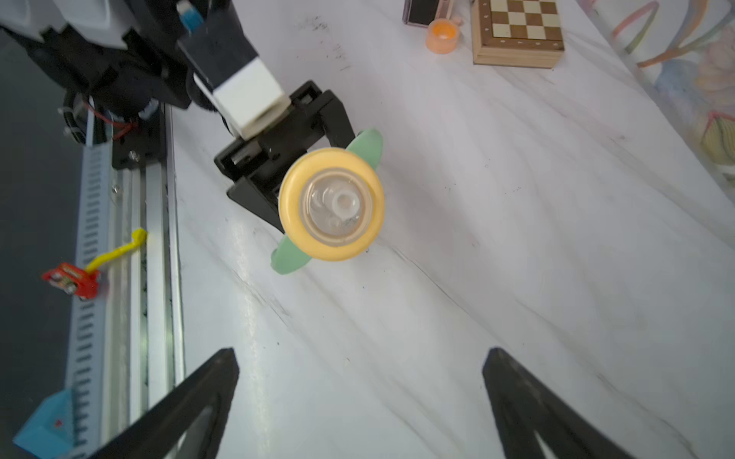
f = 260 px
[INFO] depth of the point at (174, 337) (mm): 301
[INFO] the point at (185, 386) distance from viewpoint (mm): 74
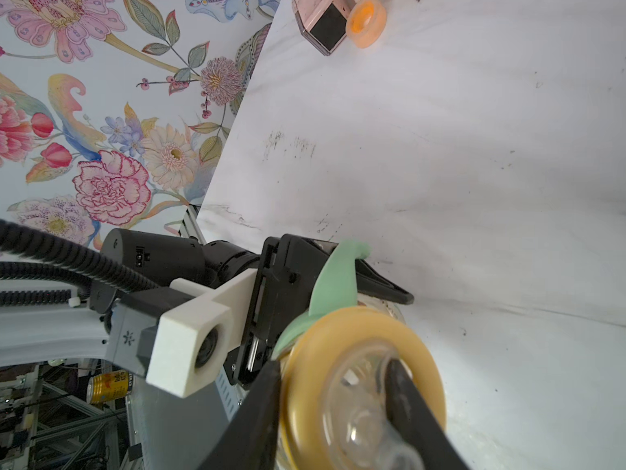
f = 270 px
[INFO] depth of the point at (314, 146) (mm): 392
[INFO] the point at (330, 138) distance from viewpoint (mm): 370
